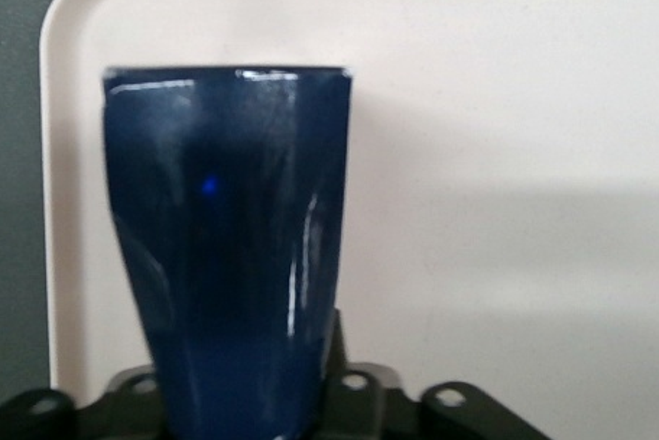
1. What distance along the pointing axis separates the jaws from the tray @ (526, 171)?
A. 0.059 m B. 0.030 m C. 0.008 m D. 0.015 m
A. 0.059 m
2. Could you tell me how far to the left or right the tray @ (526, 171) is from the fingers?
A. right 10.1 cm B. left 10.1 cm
A. right 10.1 cm
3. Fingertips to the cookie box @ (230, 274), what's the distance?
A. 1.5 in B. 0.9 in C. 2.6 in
C. 2.6 in
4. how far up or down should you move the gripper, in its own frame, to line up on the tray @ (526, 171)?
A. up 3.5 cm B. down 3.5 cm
A. up 3.5 cm
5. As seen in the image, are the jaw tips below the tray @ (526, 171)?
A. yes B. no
A. yes
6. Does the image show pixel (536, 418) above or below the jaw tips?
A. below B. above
A. below
